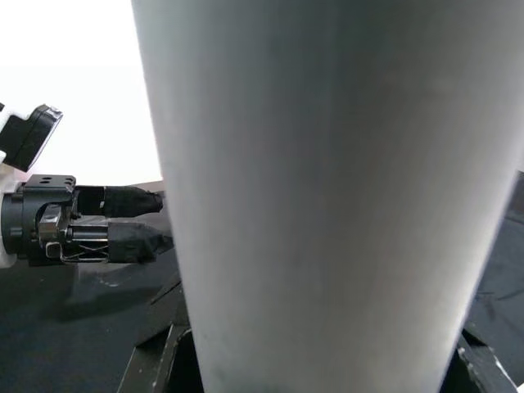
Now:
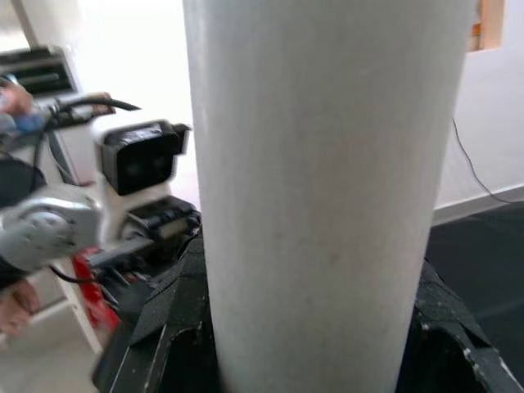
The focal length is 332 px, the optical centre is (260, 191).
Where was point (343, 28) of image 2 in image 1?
out of view
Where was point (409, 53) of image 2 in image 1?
out of view
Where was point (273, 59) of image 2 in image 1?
out of view
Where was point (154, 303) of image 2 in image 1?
on the gripper
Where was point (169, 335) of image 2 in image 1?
on the gripper
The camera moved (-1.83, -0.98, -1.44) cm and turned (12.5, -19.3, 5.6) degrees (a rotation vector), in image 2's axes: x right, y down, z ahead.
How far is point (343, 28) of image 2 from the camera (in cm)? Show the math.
In image 1: out of view, so can't triangulate
Depth ≈ 4.2 cm
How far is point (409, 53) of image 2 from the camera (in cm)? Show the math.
In image 1: out of view, so can't triangulate
Depth ≈ 4.3 cm
